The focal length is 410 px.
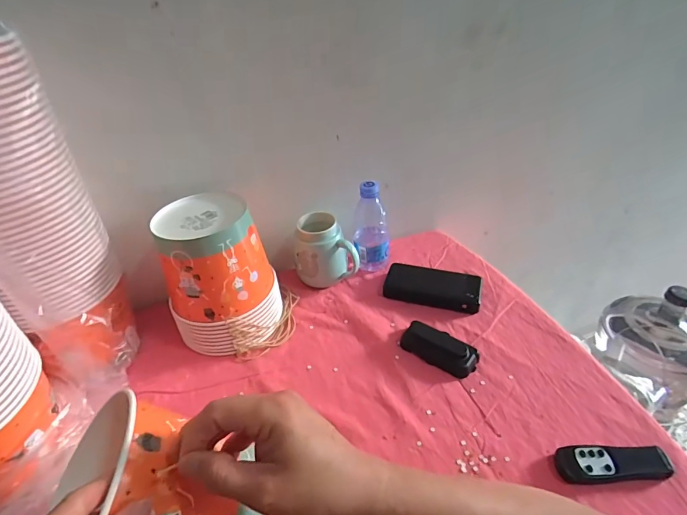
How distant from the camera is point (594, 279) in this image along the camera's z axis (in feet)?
3.61

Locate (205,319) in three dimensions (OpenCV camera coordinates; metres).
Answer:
(-0.194, 0.087, 0.573)

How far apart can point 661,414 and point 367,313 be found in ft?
3.67

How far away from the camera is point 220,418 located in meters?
0.29

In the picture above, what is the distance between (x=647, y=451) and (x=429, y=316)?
0.31 m

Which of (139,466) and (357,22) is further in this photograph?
(357,22)

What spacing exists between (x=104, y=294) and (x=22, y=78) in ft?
0.86

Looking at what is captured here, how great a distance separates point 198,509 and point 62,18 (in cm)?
53.8

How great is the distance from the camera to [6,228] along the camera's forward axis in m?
0.40

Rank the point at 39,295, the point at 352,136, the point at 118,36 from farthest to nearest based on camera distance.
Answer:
1. the point at 352,136
2. the point at 118,36
3. the point at 39,295

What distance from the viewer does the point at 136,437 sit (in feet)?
1.02

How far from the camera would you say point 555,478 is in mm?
444

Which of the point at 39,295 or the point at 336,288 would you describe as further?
the point at 336,288

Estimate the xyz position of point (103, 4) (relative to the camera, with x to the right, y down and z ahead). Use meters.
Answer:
(-0.281, -0.296, 0.476)

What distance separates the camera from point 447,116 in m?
0.76

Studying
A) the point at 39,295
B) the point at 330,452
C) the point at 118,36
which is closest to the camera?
the point at 330,452

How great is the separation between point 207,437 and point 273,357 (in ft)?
1.05

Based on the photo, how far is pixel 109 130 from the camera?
21.24 inches

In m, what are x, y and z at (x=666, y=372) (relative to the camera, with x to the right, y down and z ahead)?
(0.807, 0.287, 1.019)

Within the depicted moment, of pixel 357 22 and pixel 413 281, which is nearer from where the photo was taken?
pixel 357 22

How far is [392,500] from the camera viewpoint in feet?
0.96

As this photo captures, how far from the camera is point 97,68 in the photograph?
505 millimetres

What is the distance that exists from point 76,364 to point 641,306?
134.7 centimetres
